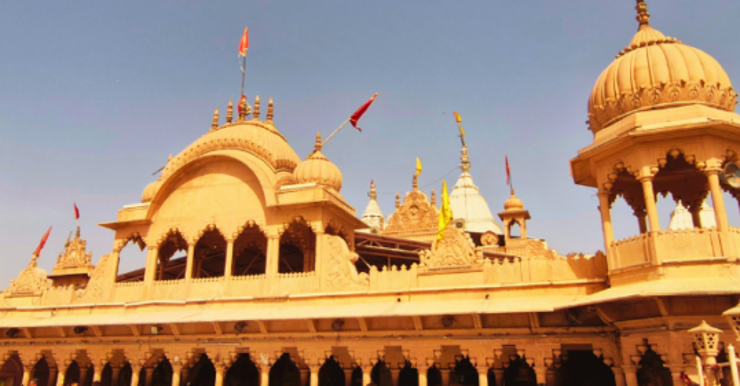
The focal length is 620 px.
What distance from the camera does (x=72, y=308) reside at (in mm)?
16205

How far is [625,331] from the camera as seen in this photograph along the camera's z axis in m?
10.8

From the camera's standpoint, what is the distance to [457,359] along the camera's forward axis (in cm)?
1281

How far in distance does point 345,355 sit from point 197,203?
5.91 meters

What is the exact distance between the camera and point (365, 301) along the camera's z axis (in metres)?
13.5

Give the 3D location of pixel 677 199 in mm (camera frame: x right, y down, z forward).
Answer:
(6574, 156, 13408)

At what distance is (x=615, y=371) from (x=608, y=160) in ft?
12.6

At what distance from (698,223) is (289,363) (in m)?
11.1

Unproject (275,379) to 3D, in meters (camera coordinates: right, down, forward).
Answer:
(-2.76, 5.45, 17.82)

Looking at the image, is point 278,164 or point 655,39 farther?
point 278,164

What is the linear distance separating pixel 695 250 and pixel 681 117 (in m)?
2.40

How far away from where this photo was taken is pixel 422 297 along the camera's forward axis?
13017 mm

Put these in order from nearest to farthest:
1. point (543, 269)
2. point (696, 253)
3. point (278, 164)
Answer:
1. point (696, 253)
2. point (543, 269)
3. point (278, 164)

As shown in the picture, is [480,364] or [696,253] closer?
[696,253]

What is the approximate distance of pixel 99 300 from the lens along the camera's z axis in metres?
16.0

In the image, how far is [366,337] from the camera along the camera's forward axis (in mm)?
13325

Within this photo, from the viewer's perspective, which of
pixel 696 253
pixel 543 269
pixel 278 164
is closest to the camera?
pixel 696 253

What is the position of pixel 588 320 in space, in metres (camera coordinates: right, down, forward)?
(4.03, 2.38, 11.54)

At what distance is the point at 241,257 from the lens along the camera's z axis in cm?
1951

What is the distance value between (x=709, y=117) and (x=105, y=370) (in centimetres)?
1701

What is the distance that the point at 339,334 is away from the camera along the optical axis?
1358 centimetres

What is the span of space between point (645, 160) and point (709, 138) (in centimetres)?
108

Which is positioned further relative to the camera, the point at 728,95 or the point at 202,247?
the point at 202,247
